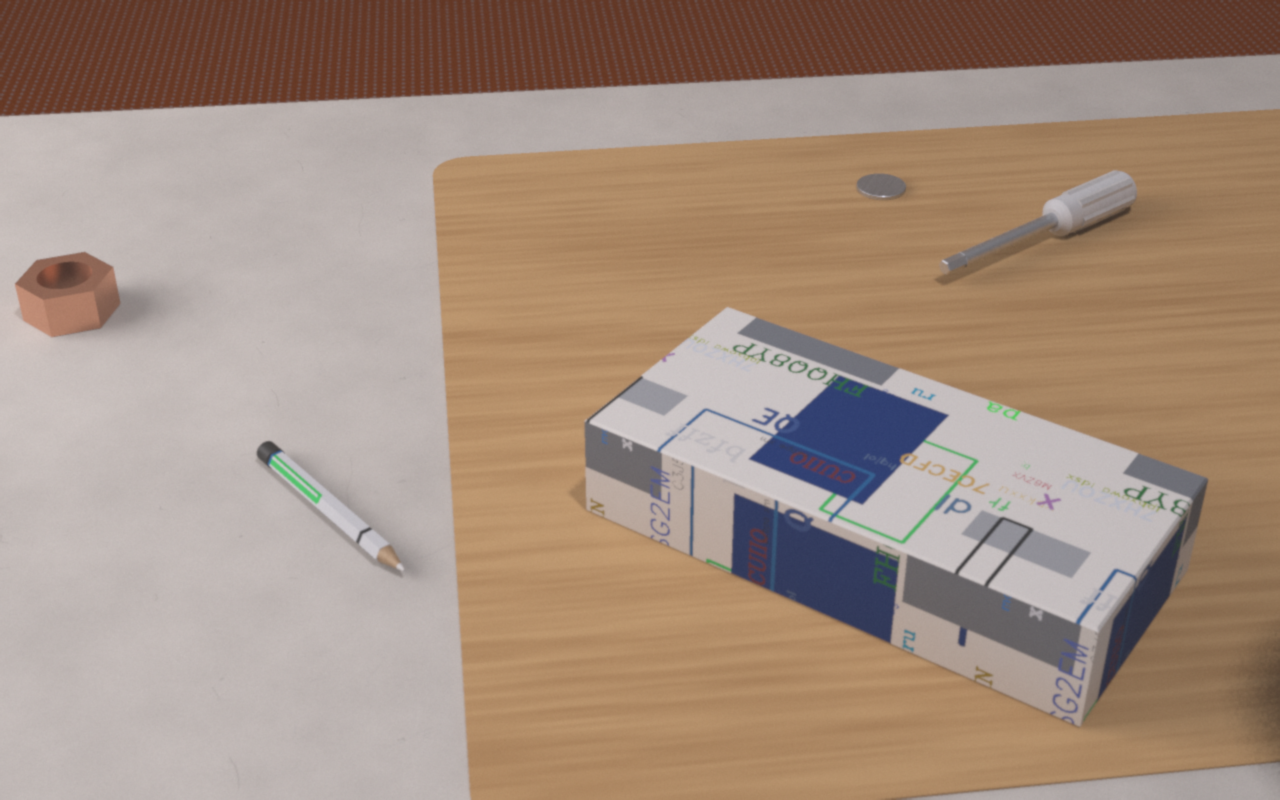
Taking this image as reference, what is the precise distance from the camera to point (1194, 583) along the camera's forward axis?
0.553 m

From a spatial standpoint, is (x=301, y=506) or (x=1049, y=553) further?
(x=301, y=506)

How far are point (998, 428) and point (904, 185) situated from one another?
23.5cm

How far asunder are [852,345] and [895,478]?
0.138 meters

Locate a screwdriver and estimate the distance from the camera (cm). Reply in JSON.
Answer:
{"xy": [1058, 217], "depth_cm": 72.6}

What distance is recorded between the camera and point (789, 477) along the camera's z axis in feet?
1.761

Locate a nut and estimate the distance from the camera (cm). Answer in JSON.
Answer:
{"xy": [68, 294], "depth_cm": 66.8}

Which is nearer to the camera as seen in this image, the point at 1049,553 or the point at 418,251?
the point at 1049,553

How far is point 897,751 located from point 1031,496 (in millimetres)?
90

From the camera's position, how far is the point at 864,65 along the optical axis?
2504 mm

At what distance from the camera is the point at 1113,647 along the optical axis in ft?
1.650

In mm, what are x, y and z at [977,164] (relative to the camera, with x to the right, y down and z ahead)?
(151, -106, 789)

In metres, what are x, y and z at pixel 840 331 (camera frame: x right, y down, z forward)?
(0.077, -0.026, 0.675)

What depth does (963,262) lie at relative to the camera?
27.53 inches

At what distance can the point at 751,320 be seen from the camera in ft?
2.004

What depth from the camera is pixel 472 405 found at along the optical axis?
0.635 metres

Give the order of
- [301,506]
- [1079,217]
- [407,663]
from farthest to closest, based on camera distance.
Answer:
[1079,217], [301,506], [407,663]

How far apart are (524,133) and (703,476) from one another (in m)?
0.321

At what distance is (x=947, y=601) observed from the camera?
50.8cm
